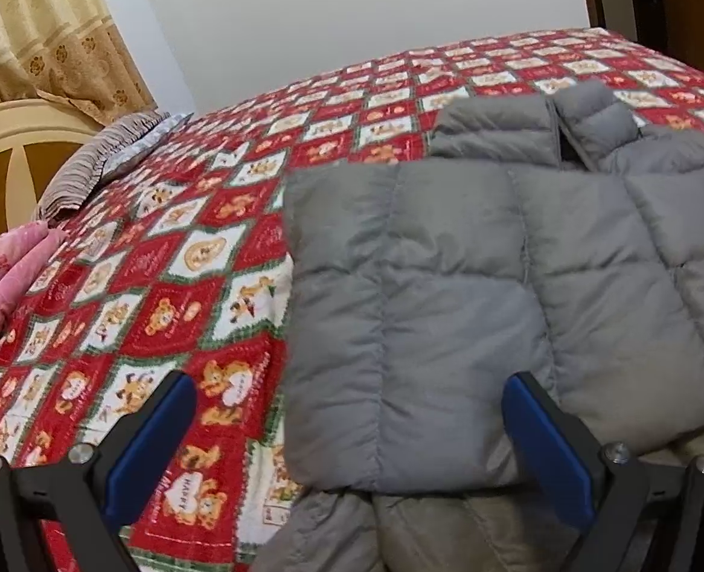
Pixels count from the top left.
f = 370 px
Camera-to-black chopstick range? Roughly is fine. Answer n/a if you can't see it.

n/a

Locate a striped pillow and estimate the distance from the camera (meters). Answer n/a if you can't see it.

<103, 147>, 0.96m

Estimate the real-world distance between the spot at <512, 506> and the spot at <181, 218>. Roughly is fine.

~0.48m

